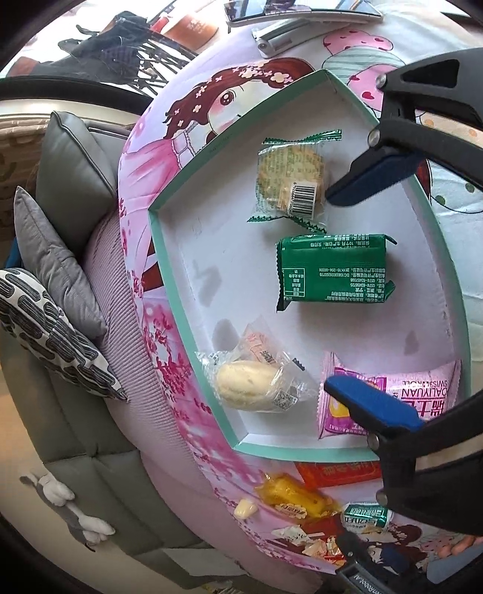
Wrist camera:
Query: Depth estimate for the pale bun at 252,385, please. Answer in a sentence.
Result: The distance from the camera to the pale bun at 252,385 is 15.4 centimeters.
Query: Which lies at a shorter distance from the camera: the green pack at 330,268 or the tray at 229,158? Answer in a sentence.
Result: Between the tray at 229,158 and the green pack at 330,268, the nearer to the camera turns out to be the green pack.
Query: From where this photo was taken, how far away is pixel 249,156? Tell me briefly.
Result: Pixel 249,156 sits 17.8 centimeters from the camera.
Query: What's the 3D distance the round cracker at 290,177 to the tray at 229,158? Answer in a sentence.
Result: The straight-line distance between the round cracker at 290,177 and the tray at 229,158 is 8.0 centimeters.
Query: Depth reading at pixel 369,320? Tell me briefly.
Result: The camera's distance to pixel 369,320 comes out to 15.0 centimeters.
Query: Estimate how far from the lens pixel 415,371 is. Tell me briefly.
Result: The z-distance from the camera to pixel 415,371 is 13.4 centimeters.
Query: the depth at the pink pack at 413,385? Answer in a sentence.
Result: The z-distance from the camera to the pink pack at 413,385 is 11.0 centimeters.
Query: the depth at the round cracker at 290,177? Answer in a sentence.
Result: The range from the camera to the round cracker at 290,177 is 14.2 centimeters.
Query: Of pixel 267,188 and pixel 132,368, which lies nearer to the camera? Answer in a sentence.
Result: In the depth comparison of pixel 267,188 and pixel 132,368, the closer one is pixel 267,188.
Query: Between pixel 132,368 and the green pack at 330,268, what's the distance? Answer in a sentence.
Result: Taking depth into account, pixel 132,368 and the green pack at 330,268 are 41.0 centimeters apart.
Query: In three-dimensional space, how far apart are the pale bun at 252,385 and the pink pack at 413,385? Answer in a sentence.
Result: The real-world distance between the pale bun at 252,385 and the pink pack at 413,385 is approximately 11.0 centimeters.
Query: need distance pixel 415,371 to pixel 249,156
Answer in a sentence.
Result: In the real scene, pixel 415,371 and pixel 249,156 are separated by 22.3 centimeters, point to point.
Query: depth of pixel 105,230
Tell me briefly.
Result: The camera's distance to pixel 105,230 comes out to 37.9 centimeters.
